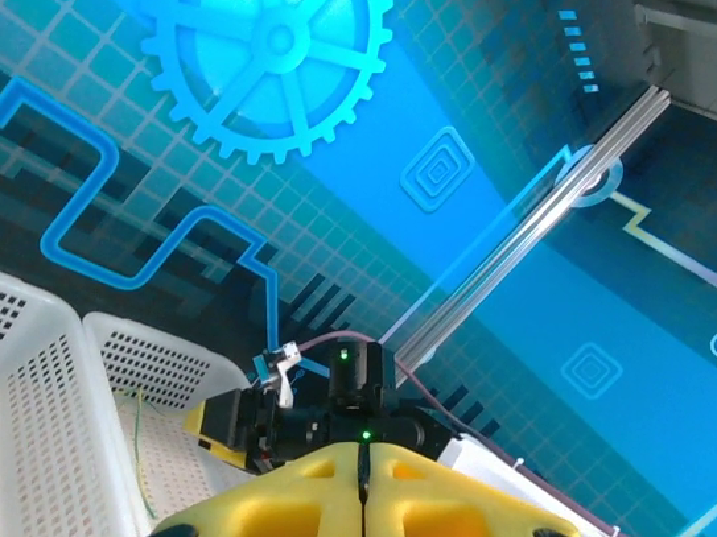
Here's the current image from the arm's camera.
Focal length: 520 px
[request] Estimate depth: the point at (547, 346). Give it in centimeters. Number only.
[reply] 89.1
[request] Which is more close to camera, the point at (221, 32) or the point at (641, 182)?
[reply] point at (221, 32)
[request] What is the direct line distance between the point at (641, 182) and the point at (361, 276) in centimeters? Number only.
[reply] 52.9
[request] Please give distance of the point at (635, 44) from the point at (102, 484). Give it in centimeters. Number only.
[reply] 99.8
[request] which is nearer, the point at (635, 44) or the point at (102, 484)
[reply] point at (102, 484)
